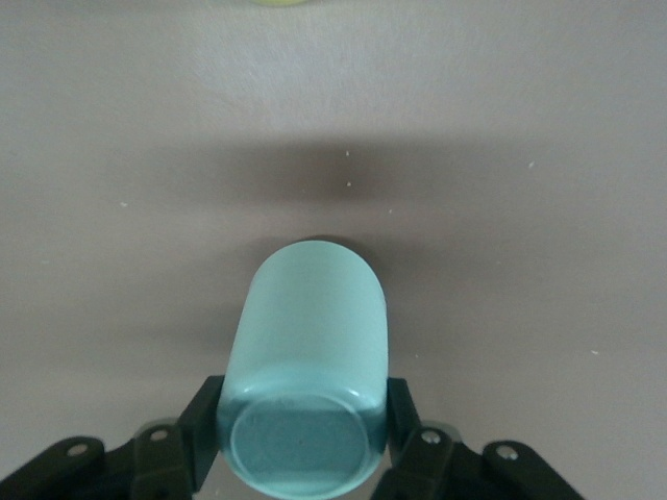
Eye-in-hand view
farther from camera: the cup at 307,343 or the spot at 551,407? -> The spot at 551,407
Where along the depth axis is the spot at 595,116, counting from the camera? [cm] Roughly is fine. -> 19 centimeters
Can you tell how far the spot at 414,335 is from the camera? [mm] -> 228 millimeters
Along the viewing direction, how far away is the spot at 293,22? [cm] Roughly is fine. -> 18 centimeters
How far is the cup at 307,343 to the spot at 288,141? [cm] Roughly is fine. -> 10 centimeters
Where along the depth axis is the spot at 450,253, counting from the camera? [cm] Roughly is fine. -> 21 centimeters
